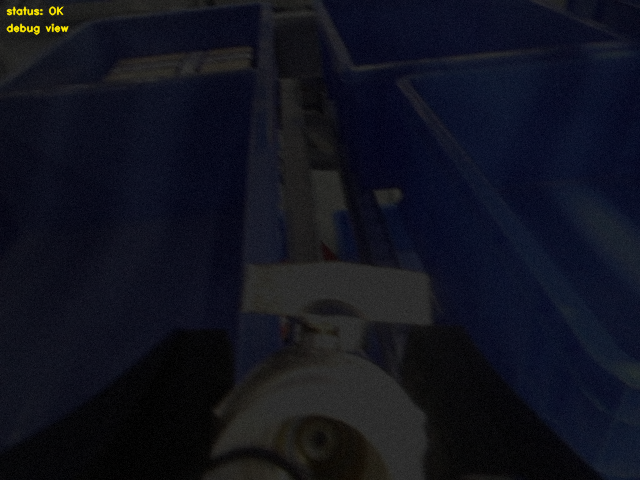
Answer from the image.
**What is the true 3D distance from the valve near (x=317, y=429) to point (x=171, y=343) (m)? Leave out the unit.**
0.034

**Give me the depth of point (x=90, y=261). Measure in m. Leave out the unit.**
0.553

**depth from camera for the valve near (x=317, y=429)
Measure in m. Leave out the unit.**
0.097

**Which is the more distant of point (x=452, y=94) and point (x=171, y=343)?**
point (x=452, y=94)

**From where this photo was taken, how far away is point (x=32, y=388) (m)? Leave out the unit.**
0.412

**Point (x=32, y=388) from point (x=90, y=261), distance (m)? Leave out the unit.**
0.170

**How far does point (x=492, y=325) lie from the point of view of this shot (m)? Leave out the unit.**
0.358

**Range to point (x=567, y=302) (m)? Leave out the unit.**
0.240

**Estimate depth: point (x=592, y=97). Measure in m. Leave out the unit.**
0.564

